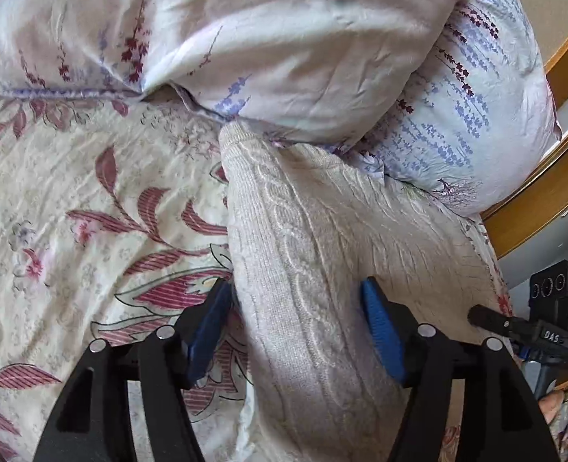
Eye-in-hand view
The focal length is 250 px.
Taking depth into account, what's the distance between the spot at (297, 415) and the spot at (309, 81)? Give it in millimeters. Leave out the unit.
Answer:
185
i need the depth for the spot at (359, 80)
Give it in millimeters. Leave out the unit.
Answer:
156
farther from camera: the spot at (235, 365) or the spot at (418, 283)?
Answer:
spot at (418, 283)
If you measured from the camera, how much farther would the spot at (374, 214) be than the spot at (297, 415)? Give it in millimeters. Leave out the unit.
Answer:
101
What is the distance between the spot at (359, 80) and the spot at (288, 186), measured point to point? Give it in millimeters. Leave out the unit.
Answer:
106
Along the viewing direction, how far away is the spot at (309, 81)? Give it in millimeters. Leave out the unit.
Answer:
149
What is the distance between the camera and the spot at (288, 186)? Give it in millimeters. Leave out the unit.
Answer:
132
